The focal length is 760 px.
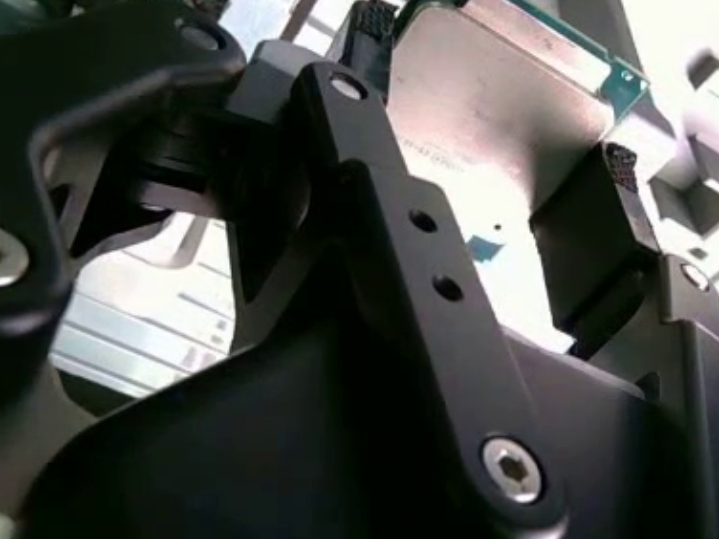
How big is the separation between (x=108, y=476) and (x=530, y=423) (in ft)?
0.126

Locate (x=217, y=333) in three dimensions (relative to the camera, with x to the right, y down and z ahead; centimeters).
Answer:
(-10.7, 4.9, 58.8)

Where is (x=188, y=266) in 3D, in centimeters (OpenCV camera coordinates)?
(-6.7, -0.1, 30.8)

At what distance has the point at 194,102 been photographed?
0.105 metres

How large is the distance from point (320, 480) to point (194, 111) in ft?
0.189

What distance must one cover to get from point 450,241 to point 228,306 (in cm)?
48.7

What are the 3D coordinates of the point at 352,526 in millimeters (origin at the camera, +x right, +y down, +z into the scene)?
(-1, 23, 67)

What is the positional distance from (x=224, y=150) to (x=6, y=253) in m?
0.049

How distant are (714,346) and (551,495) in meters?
0.051

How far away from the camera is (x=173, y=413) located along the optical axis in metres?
0.068

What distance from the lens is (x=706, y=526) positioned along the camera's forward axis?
75 mm

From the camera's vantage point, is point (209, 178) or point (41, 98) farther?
point (209, 178)

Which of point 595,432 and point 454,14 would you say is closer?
point 595,432

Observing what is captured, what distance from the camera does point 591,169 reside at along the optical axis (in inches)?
5.78

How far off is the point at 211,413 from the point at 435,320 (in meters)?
0.024

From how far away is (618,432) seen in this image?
90 millimetres

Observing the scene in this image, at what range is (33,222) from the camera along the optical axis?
0.070 meters

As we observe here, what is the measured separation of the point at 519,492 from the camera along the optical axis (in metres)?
0.067

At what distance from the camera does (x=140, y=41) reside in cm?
10.0

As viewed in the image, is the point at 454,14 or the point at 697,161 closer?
the point at 454,14

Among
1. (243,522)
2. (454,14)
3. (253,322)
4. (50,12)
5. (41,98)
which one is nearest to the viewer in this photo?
(243,522)

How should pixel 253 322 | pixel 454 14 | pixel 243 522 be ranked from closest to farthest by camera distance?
pixel 243 522 → pixel 253 322 → pixel 454 14

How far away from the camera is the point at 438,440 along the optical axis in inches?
2.64
